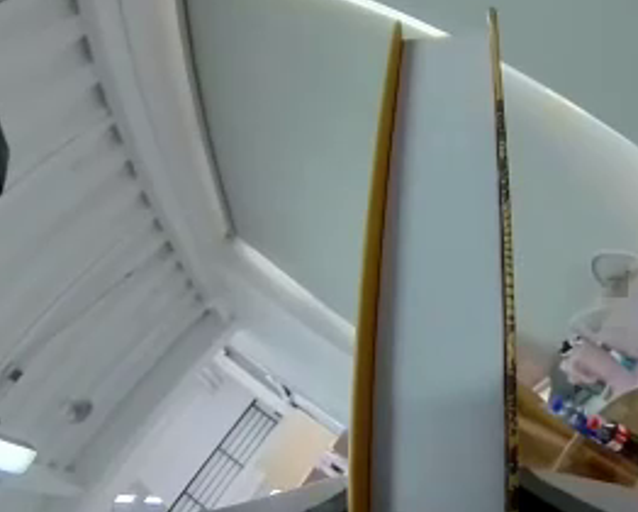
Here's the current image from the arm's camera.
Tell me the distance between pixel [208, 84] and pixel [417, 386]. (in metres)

It's about 1.891 m.

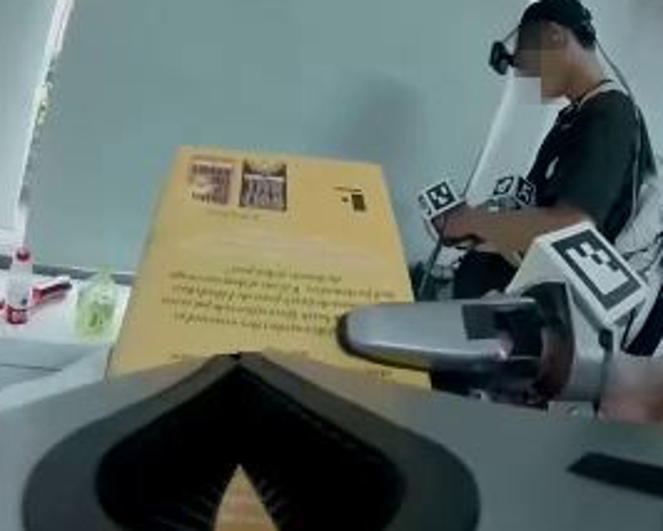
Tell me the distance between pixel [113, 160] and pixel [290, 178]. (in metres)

It's about 0.794 m.

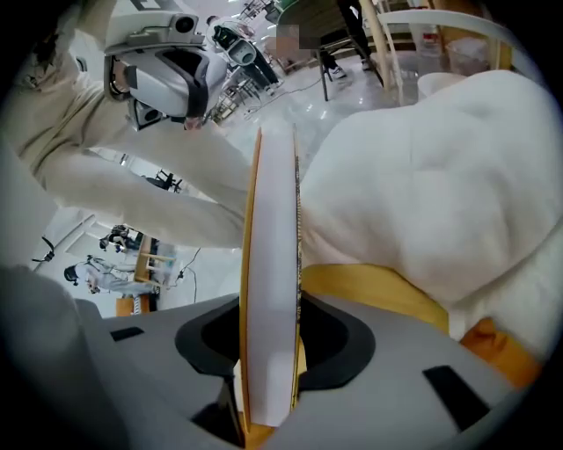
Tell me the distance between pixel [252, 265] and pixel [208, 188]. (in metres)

It's about 0.426 m.

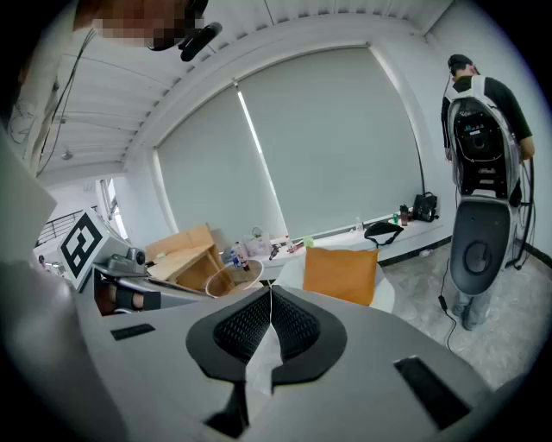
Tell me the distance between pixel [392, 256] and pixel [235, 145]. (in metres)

It's about 2.118 m.

